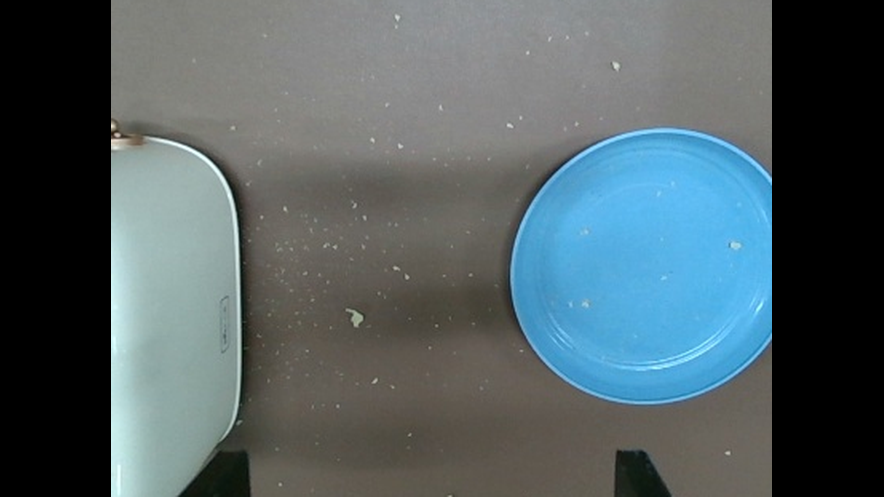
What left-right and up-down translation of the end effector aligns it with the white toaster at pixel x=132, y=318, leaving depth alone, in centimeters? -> Left: 15.4 centimetres; up: 0.8 centimetres.
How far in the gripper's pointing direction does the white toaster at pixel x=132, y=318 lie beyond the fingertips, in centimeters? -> 13.2 centimetres.
